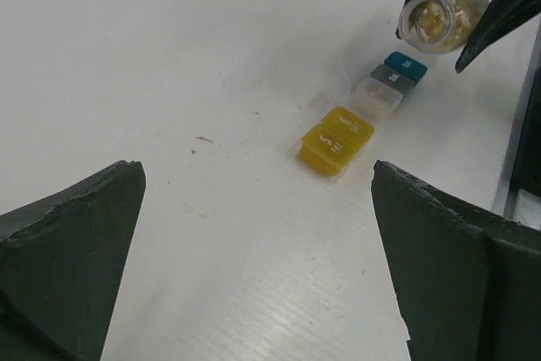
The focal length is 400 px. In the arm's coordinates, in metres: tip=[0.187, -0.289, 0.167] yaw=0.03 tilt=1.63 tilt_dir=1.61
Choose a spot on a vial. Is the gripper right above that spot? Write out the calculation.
Vial: pixel (438, 19)
Spot straight below the gripper: (233, 304)
Error right in the image ≈ 0.131 m
Error up in the image ≈ 0.157 m
Image right, in the arm's axes = (cos(yaw), sin(yaw)) = (cos(0.03), sin(0.03)) = (1.000, 0.030)
Image up, in the arm's axes = (-sin(yaw), cos(yaw)) = (-0.030, 1.000)
Move = error right * image right + error up * image up = 0.131 * (1.000, 0.030) + 0.157 * (-0.030, 1.000) = (0.126, 0.161) m
Goal = tip + move = (0.187, -0.289) + (0.126, 0.161) = (0.313, -0.128) m
Distance to move = sqrt(0.126^2 + 0.161^2) = 0.204 m
Lined up (within 0.02 m)? 0.204 >= 0.02, so no
